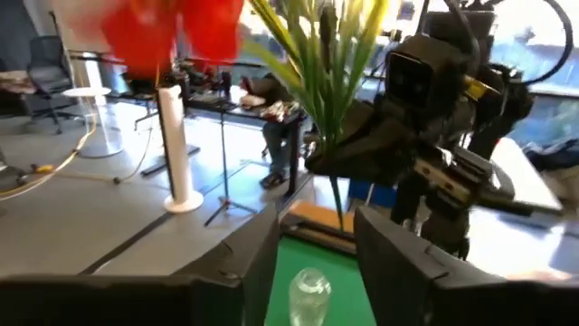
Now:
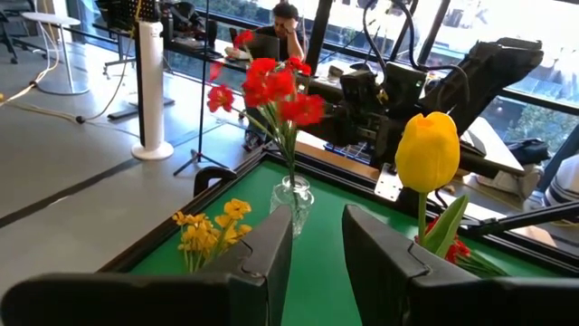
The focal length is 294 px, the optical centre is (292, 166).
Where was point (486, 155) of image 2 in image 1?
[514, 196]
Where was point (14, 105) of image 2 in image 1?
[60, 175]
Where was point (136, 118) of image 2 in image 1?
[165, 171]
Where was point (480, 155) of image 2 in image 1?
[508, 198]
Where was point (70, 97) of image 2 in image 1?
[107, 159]
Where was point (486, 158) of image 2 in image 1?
[515, 199]
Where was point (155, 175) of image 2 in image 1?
[187, 228]
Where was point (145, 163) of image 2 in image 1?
[177, 216]
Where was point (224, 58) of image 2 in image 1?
[240, 107]
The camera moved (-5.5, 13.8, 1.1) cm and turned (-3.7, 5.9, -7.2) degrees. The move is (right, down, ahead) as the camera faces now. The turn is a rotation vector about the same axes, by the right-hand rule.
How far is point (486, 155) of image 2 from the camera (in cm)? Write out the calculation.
Match in image 1: (514, 196)
Lens distortion: small
Without the rotation = (514, 196) rotated by (3.7, -5.9, 7.2) degrees = (465, 199)
Parallax in y = 199 - 155 = 44 px
Pixels from centre = 199 - 166 = 33 px
Depth = (focal length · move down - pixels from centre · move ahead) / parallax = (294 · 13.8 - 33 · 1.1) / 44 = (4057.2 - 36.3) / 44 = 4020.9 / 44 = 91.4 cm
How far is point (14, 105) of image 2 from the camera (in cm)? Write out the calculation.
Match in image 1: (60, 175)
Lens distortion: small
Without the rotation = (60, 175) rotated by (3.7, -5.9, 7.2) degrees = (7, 122)
Parallax in y = 122 - 105 = 17 px
Pixels from centre = 122 - 166 = -44 px
Depth = (focal length · move down - pixels from centre · move ahead) / parallax = (294 · 13.8 - (-44) · 1.1) / 17 = (4057.2 - (-48.4)) / 17 = 4105.6 / 17 = 241.5 cm
